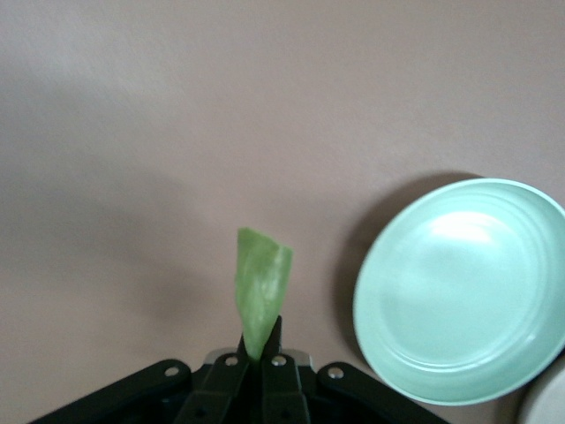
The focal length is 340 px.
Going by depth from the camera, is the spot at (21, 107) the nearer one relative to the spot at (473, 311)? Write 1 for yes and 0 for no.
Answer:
1
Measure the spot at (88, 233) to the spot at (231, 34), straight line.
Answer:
~17.9 centimetres
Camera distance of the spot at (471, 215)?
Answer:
~27.1 centimetres
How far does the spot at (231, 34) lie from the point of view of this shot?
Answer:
~23.9 centimetres
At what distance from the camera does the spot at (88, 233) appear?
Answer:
~25.5 centimetres
